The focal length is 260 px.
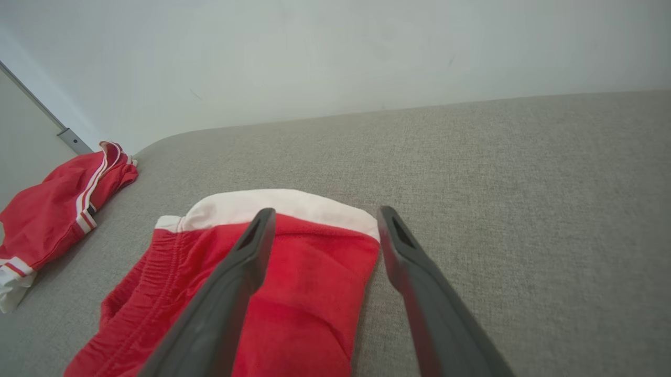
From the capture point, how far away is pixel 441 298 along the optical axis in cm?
6.6

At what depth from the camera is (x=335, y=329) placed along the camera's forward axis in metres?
0.12

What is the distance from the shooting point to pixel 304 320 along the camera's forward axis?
126 millimetres

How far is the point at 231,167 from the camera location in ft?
0.98

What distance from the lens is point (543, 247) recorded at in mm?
140

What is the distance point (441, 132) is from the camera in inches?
9.79

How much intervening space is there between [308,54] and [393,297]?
1.451ft

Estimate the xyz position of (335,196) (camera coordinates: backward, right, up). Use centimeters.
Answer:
(-21.4, 0.1, -0.8)

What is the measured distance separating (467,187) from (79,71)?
3.335ft

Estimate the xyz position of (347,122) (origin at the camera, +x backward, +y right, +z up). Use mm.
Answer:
(-327, 15, 82)

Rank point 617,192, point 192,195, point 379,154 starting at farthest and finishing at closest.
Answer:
1. point 192,195
2. point 379,154
3. point 617,192

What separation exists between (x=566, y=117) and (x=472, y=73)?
20.9cm

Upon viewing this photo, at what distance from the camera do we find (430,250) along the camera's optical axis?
0.16m

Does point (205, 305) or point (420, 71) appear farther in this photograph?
point (420, 71)

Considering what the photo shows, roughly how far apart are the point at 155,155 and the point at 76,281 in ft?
0.76

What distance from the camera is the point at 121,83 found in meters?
0.67

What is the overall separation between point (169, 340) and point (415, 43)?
0.45 m

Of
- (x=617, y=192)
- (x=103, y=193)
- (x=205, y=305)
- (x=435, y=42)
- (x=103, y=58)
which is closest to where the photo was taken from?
(x=205, y=305)

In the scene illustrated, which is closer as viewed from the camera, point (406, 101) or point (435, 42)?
point (435, 42)

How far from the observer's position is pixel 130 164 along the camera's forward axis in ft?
1.24

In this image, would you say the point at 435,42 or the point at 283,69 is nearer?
the point at 435,42

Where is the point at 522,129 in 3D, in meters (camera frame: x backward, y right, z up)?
(-0.222, 0.164, 0.050)

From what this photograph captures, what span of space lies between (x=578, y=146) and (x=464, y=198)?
0.335 ft
